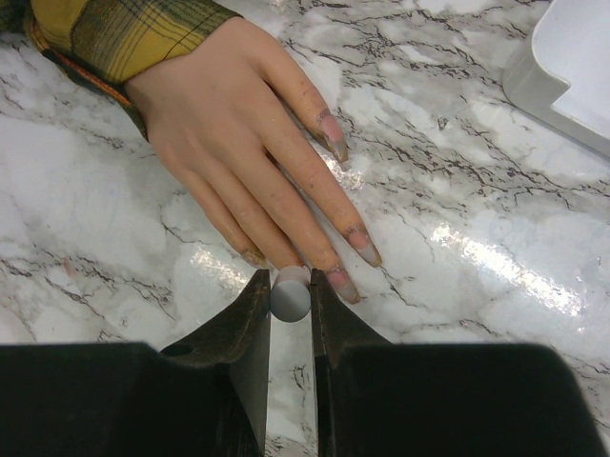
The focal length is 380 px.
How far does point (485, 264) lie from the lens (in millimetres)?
184

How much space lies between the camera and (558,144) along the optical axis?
7.04 inches

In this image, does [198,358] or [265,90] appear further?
[265,90]

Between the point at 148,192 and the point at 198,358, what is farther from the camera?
the point at 148,192

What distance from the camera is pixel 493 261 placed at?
18.3 cm

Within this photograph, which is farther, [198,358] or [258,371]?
[258,371]

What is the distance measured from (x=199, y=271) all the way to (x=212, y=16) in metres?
0.13

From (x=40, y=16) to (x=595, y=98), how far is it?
0.879 feet

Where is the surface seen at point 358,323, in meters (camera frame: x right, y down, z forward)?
(0.013, 0.023, 0.092)

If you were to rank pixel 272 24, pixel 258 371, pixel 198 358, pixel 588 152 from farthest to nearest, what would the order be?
pixel 272 24 → pixel 588 152 → pixel 258 371 → pixel 198 358

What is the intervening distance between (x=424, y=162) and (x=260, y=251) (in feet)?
0.32

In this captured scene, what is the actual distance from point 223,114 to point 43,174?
0.456 ft

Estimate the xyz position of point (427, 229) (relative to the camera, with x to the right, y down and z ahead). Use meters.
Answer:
(0.061, 0.000, 0.189)

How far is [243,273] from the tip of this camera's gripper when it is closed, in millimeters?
64

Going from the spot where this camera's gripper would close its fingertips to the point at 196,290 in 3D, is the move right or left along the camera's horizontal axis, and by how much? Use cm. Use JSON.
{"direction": "left", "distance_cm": 5.6}

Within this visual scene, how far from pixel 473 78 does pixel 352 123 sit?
6.4 centimetres

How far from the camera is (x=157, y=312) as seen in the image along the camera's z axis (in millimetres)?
215

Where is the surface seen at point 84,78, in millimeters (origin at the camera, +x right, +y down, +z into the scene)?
(-109, -75, 181)

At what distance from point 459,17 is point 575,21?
0.172 feet

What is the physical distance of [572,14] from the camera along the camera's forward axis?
0.18 m

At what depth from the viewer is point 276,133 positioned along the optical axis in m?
0.17

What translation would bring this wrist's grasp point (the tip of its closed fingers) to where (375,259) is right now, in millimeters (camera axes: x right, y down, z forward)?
(39, -5, 36)

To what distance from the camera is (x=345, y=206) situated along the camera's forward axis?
179 millimetres

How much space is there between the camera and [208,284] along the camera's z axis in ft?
0.69

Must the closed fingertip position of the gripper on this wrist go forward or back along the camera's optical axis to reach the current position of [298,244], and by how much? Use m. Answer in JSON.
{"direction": "forward", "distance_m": 0.036}

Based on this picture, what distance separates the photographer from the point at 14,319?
233 mm

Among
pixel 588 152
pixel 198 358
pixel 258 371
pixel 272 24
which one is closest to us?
pixel 198 358
